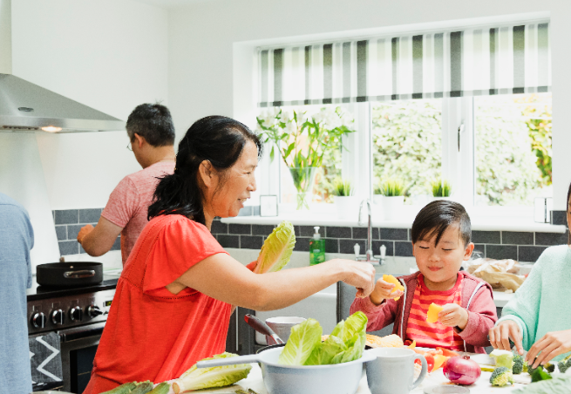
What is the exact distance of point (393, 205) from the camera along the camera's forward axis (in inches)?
183

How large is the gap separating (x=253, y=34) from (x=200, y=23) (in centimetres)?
45

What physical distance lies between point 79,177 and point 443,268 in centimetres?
297

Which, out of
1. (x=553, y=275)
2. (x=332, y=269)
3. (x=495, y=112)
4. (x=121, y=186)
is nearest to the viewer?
(x=332, y=269)

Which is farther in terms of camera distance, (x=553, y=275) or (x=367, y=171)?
(x=367, y=171)

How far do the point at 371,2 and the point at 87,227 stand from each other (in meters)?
2.10

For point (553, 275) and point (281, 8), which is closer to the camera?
point (553, 275)

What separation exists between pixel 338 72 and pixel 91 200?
1.77 meters

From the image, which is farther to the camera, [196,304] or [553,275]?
[553,275]

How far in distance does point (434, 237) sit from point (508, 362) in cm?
79

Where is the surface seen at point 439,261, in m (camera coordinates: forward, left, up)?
(2.54, -0.51, -0.21)

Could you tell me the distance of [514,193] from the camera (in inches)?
176

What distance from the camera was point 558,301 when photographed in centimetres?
227

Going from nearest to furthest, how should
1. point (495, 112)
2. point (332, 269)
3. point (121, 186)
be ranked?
1. point (332, 269)
2. point (121, 186)
3. point (495, 112)

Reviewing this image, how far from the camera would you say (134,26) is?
17.0 feet

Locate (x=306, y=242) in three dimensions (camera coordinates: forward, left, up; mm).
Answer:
(4854, -134, -286)

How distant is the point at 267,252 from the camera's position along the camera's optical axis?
1.95 m

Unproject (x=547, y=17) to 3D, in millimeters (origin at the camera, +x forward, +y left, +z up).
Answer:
(4148, -1430, 979)

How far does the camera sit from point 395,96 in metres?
4.75

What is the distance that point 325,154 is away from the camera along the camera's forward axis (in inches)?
200

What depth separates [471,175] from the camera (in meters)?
4.62

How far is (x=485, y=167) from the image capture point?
180 inches

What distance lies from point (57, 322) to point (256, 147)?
7.12ft
